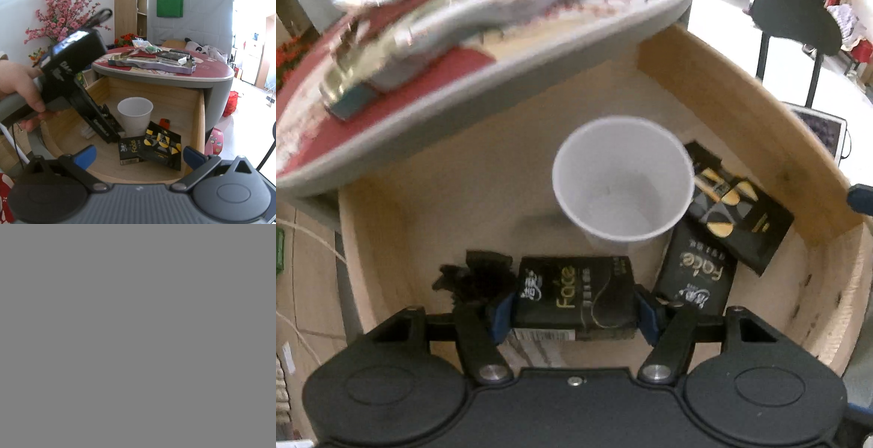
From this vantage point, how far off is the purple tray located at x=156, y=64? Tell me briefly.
Around 0.253 metres.
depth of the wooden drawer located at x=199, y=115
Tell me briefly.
0.230 metres.
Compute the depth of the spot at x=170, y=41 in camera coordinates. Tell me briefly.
It's roughly 1.633 metres from the lens.
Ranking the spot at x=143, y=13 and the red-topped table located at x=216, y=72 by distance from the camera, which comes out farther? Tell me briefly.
The spot at x=143, y=13 is farther.
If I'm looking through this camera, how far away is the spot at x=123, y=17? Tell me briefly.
Looks like 1.562 metres.
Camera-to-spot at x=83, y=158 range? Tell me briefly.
The spot at x=83, y=158 sits about 0.100 metres away.
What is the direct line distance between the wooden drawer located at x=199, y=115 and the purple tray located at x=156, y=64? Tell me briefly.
I'd say 0.129 metres.
